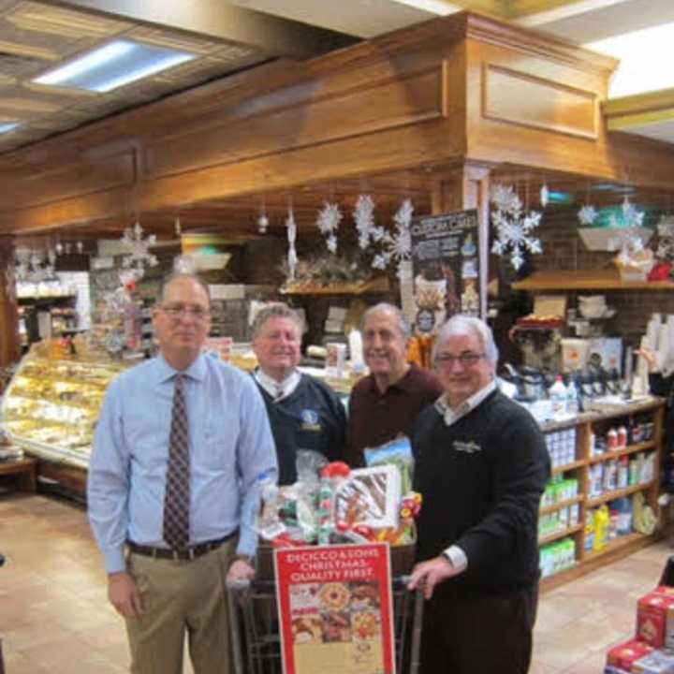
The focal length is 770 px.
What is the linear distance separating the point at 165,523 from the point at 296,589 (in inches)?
29.5

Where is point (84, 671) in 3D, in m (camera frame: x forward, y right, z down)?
(3.77, -1.24, 1.65)

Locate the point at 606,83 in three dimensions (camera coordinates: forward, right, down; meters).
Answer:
(4.63, 1.63, -1.53)

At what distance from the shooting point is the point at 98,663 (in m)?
3.85

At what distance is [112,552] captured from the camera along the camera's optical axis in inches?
95.3

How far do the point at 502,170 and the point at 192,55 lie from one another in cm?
196

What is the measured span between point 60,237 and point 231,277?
87.6 inches

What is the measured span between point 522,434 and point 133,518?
1.25 metres

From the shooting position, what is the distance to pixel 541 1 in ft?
12.6

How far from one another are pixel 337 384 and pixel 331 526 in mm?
3283

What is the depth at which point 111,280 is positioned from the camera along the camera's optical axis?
1137 cm

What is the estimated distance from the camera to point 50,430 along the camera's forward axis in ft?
23.8

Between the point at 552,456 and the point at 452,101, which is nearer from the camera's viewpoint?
the point at 452,101

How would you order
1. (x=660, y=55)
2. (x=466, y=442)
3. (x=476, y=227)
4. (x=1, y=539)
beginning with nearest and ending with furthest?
(x=466, y=442) < (x=476, y=227) < (x=660, y=55) < (x=1, y=539)

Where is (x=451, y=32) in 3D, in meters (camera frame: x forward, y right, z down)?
(3.71, 0.56, -1.48)

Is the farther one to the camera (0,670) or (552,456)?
(552,456)

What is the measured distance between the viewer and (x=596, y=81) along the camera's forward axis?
4547mm

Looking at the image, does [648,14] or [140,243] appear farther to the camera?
[140,243]

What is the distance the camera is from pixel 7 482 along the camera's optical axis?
290 inches

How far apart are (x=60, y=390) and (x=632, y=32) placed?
5.62 meters

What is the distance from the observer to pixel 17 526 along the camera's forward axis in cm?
616

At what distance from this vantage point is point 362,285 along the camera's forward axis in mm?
8305

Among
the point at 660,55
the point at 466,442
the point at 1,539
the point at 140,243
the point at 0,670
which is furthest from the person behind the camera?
the point at 140,243
